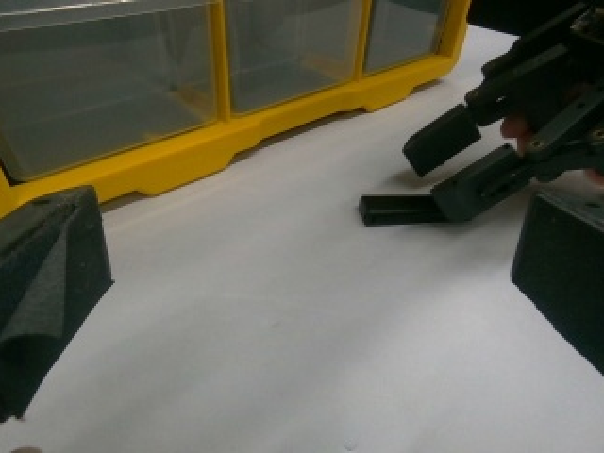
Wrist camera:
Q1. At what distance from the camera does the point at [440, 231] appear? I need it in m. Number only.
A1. 0.222

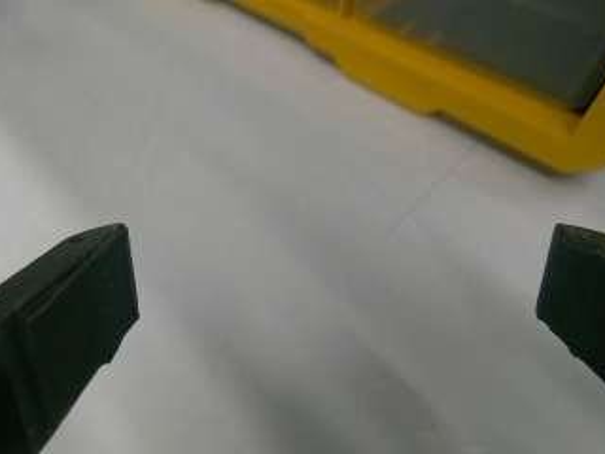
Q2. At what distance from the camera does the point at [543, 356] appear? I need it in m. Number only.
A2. 0.133

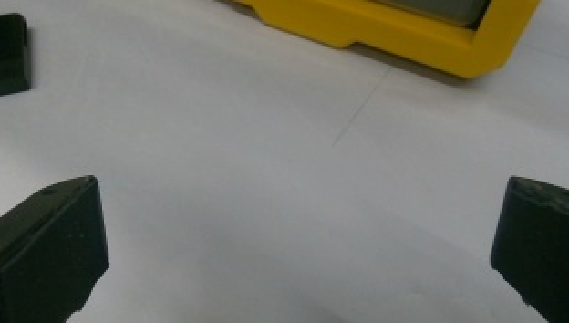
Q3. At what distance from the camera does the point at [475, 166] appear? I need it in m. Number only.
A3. 0.169

